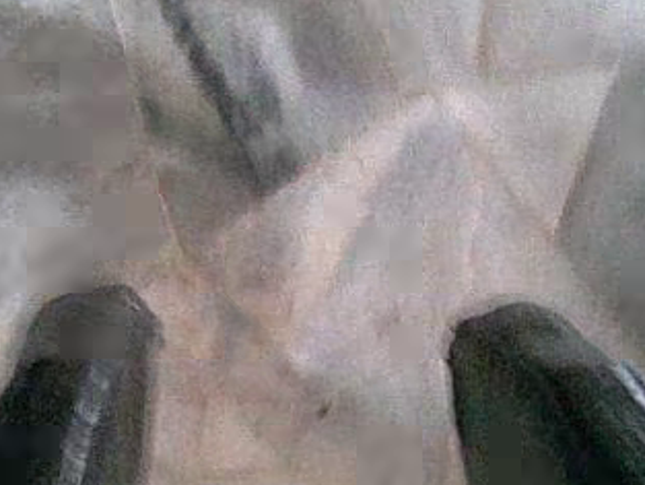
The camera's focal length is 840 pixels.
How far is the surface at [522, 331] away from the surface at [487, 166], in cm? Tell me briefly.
Estimated: 68 centimeters.
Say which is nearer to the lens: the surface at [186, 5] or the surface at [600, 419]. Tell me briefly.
It looks like the surface at [600, 419] is nearer.
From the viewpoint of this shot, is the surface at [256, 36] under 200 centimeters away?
yes
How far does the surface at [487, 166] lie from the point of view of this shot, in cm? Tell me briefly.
The camera is 76 centimeters from the surface at [487, 166].
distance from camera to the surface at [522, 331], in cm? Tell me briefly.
The camera is 9 centimeters from the surface at [522, 331].
